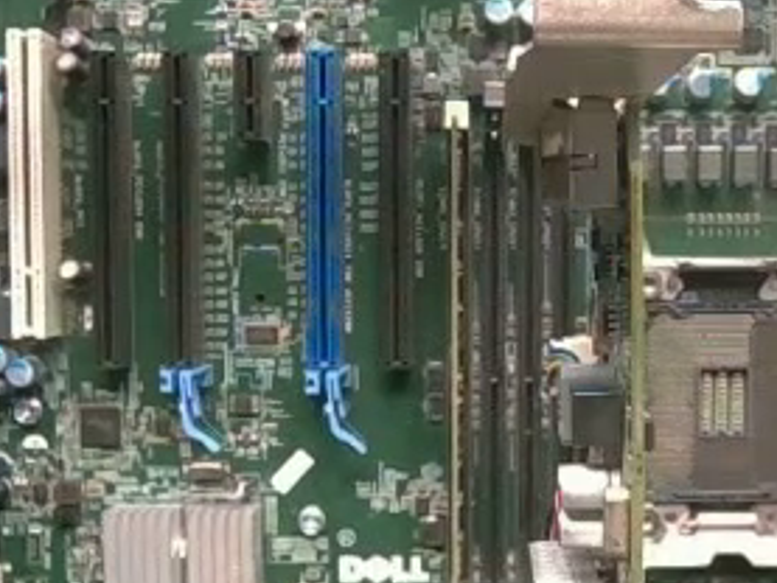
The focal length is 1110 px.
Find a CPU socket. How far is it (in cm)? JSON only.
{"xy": [725, 391], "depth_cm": 32.4}
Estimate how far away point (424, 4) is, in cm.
31.8
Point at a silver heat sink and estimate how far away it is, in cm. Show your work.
Location: (180, 573)
Edge pixels: (102, 574), (262, 570)
Size in the image = √((262 - 102)² + (574 - 570)²) = 160 px
Physical size ≈ 4.5 cm
Distance from the camera = focal length · physical size / size in the image = 1110 · 4.5 / 160 = 31.2 cm
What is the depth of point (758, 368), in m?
0.324
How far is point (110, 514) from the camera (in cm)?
31.3
